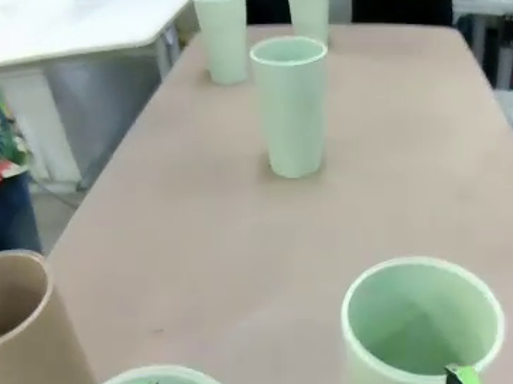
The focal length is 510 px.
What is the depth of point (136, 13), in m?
1.379
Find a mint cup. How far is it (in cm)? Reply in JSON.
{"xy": [294, 65], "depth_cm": 53.2}
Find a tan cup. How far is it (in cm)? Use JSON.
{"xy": [2, 318], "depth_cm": 34.8}
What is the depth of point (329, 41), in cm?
101.6
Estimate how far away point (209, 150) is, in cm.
72.2
